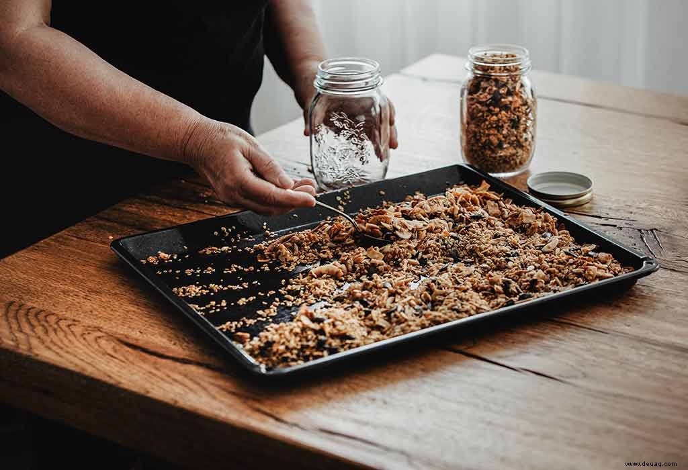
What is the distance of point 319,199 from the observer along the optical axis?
1321 mm

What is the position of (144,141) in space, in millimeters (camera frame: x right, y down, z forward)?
(-309, -145, 1240)

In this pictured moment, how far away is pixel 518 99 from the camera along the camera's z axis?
4.59 ft

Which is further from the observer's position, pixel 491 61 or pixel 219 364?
pixel 491 61

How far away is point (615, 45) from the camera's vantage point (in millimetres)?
2621

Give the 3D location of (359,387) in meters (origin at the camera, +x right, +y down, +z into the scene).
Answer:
(0.02, 0.17, 0.89)

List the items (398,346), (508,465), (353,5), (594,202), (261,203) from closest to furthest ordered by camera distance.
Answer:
(508,465)
(398,346)
(261,203)
(594,202)
(353,5)

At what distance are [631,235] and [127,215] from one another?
2.68 ft

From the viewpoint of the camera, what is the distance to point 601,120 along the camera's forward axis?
1.70 m

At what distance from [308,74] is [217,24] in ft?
0.70

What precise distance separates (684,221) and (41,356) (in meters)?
0.98

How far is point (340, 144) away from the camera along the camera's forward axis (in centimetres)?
138

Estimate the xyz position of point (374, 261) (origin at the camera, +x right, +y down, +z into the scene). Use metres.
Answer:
(0.04, 0.04, 1.13)

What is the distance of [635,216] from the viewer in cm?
130

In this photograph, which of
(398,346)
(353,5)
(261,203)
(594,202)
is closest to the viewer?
(398,346)

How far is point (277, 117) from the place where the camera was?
3299 mm

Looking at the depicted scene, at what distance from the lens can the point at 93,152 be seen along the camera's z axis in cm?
155

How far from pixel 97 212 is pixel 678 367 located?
1113 millimetres

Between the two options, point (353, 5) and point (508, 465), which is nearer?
point (508, 465)

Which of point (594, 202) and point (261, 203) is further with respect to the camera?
point (594, 202)

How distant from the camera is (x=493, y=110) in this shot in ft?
4.61

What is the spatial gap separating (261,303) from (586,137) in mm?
880

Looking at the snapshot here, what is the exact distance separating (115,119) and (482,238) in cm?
58
